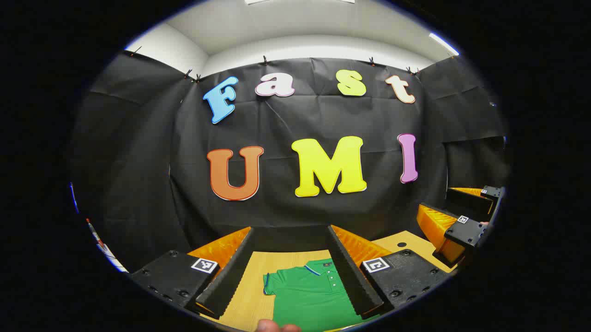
Question: Need depth of the black cloth wall @ (295, 216) from the camera. Spell it out.
Answer: sixty-four centimetres

Question: Is the spot at (181, 222) located more distant from the camera compared to the spot at (344, 62)?
Answer: no

Question: How far is the spot at (228, 115) from where the picture was taken? Spell it out.
Answer: sixty-eight centimetres

Question: Distance of the spot at (228, 115) relative to the spot at (366, 192)? Spell it out.
Answer: eighty-two centimetres

